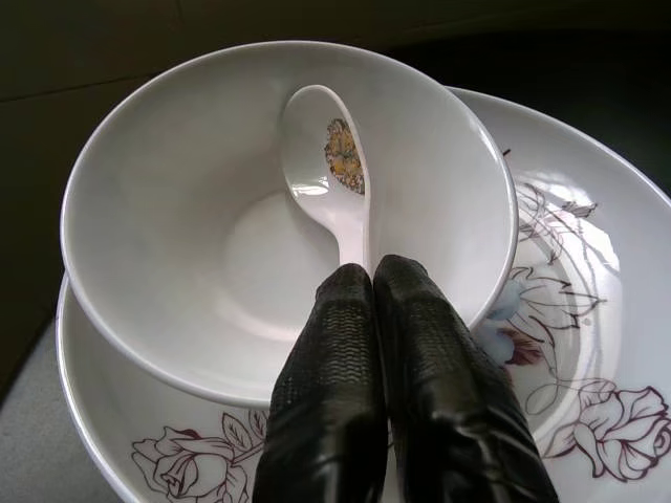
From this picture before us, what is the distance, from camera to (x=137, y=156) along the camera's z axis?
0.133m

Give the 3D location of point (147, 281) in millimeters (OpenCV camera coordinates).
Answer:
(-55, 10, 125)

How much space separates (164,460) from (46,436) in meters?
0.040

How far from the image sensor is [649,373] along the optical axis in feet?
0.401

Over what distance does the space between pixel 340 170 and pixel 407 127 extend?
27 mm

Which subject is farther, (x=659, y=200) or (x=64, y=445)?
(x=659, y=200)

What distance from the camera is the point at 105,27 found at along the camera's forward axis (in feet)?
0.788

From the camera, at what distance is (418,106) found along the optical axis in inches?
5.55

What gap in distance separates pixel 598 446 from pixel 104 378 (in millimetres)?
136

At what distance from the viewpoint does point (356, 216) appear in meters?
0.142

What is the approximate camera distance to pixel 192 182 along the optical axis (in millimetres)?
148

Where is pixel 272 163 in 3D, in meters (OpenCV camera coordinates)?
(-0.024, -0.031, 0.162)

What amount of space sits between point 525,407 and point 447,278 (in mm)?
45

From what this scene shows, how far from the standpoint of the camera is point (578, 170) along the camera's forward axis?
171mm

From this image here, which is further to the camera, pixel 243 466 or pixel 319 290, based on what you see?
pixel 243 466

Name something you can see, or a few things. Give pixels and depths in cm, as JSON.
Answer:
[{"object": "spoon", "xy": [333, 173], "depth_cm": 15.2}, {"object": "plate", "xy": [587, 347], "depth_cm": 13.6}]

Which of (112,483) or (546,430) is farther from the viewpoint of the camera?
(546,430)

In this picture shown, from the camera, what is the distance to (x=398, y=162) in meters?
0.150
